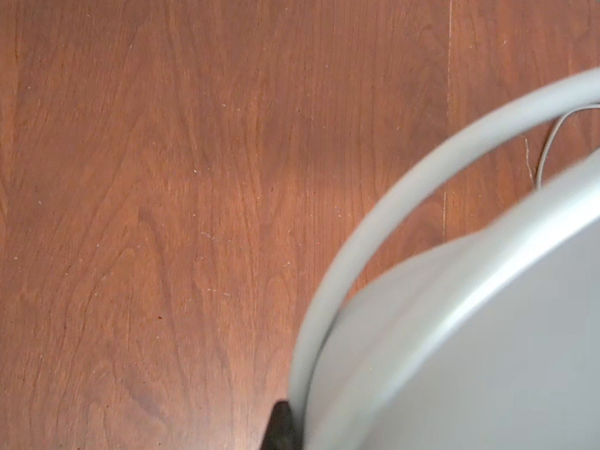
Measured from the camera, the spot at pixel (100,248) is 25.7 centimetres away.
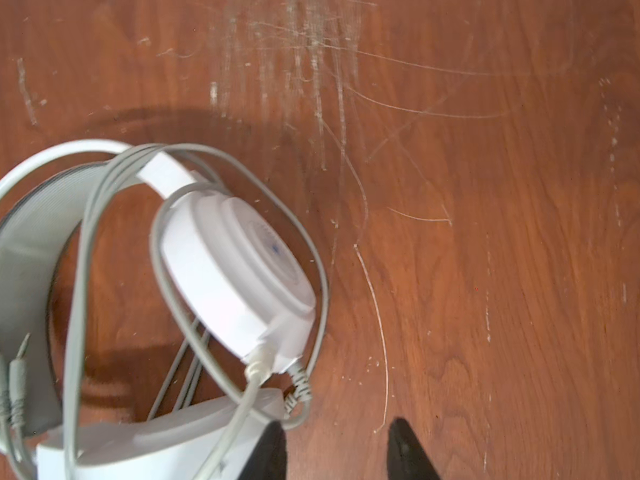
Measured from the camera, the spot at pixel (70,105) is 27.6 centimetres away.
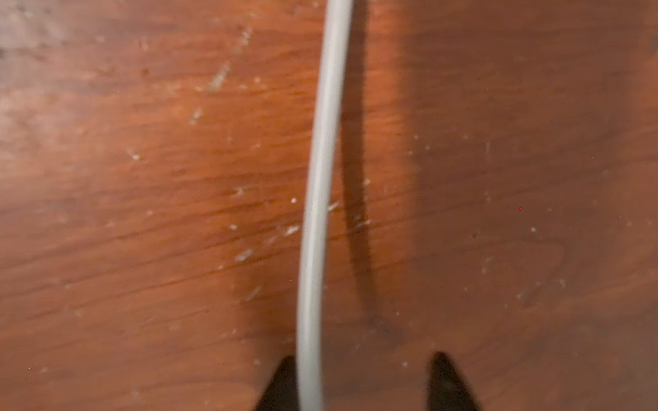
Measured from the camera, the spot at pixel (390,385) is 12.1 centimetres away.
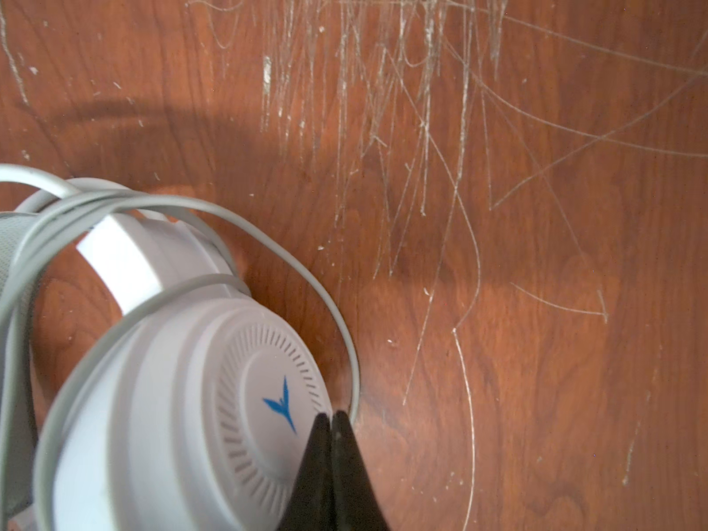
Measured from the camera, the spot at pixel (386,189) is 14.3 centimetres away.
